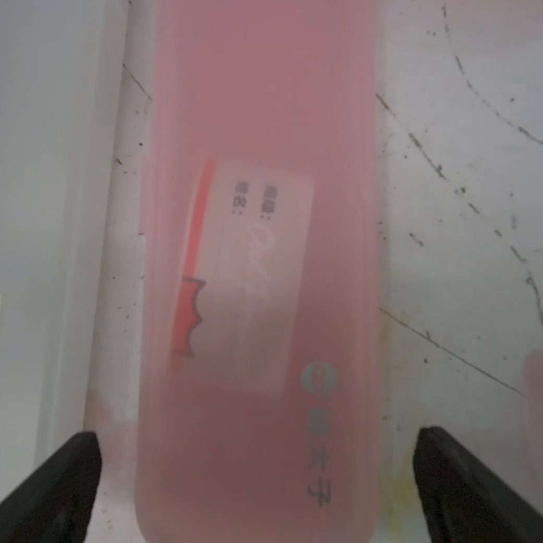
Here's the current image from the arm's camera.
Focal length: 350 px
Would moving the gripper 8 cm in its pointing direction leave it still before the frosted pink pencil case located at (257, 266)?
1) No 2) Yes
1) No
How far must the end effector travel sideways and vertically to aim directly at the frosted pink pencil case?
1) 0.0 cm to the right / 3.2 cm up 2) 0.0 cm to the right / 3.2 cm down
1) 0.0 cm to the right / 3.2 cm up
